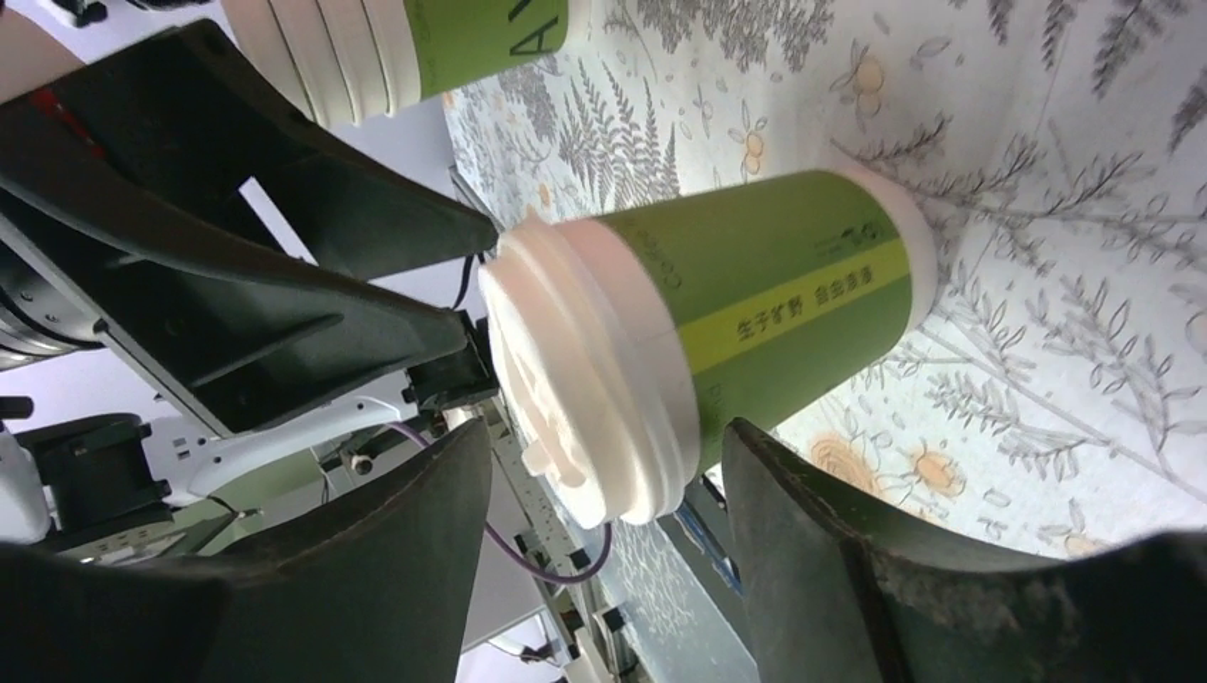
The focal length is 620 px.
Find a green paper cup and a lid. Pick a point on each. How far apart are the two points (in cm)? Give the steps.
Green paper cup: at (693, 309), depth: about 14.4 cm
Lid: at (580, 392), depth: about 13.5 cm
Difference across the image: about 3.2 cm
Depth difference = 14.4 - 13.5 = 0.9 cm
Distance = sqrt(difference across the image^2 + depth difference^2) = sqrt(3.2^2 + 0.9^2) = 3.3 cm
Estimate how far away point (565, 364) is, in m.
0.135
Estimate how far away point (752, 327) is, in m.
0.150
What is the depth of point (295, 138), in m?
0.207
